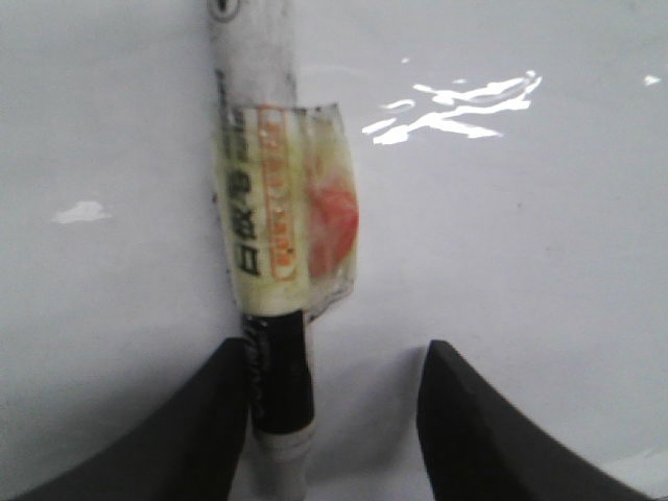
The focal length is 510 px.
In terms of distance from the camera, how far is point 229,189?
93mm

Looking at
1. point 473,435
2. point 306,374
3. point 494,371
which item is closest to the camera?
point 473,435

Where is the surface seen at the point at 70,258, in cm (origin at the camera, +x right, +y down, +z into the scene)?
(-6.1, 0.7, 12.0)

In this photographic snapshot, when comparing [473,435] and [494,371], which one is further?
[494,371]

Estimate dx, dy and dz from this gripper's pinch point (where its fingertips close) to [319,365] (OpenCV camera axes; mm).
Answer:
(-3, 1, 12)

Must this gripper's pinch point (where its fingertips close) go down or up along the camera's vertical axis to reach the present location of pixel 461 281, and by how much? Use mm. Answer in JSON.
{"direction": "up", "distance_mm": 20}

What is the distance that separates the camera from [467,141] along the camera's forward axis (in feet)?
0.385

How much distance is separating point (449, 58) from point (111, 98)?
2.91 inches

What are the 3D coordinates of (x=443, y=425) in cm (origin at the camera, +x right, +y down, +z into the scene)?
(2.0, 3.6, 9.7)

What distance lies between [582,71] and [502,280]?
0.050 meters

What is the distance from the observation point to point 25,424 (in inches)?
5.08

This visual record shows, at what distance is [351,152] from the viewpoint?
0.378 ft

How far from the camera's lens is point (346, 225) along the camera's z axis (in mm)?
109

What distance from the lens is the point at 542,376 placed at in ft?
0.432

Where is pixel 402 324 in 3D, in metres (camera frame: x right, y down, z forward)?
(0.017, 0.023, 0.127)

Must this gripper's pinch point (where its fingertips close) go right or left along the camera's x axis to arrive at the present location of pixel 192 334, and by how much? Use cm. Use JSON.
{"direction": "left", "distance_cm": 3.4}

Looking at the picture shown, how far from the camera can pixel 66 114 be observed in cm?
11.3

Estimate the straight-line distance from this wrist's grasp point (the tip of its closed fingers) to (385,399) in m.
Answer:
0.022

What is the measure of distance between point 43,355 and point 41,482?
35 mm

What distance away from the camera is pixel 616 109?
117 mm

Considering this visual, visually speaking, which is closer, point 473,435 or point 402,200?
point 473,435

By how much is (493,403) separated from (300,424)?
1.59 inches

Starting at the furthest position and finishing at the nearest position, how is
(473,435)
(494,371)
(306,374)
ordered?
(494,371) > (306,374) > (473,435)

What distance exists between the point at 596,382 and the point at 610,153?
0.191ft

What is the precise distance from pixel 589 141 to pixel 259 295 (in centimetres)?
8.2

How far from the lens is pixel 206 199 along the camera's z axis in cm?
11.8

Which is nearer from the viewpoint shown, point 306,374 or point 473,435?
point 473,435
